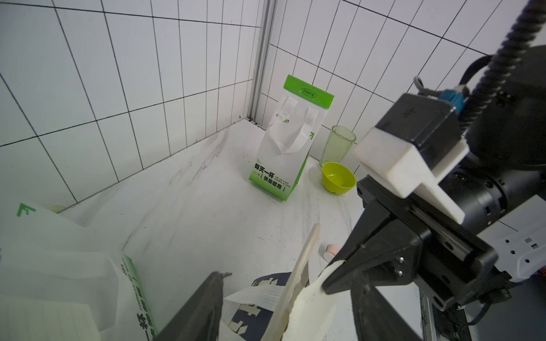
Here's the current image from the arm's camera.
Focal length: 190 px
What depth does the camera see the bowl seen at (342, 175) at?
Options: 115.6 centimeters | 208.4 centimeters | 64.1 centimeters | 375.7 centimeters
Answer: 64.1 centimeters
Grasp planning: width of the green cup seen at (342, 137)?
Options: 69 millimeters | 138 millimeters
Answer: 69 millimeters
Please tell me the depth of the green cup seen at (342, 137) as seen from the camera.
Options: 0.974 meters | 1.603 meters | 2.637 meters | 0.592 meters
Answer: 0.592 meters
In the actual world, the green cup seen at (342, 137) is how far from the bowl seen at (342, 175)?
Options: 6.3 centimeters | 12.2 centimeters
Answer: 12.2 centimeters
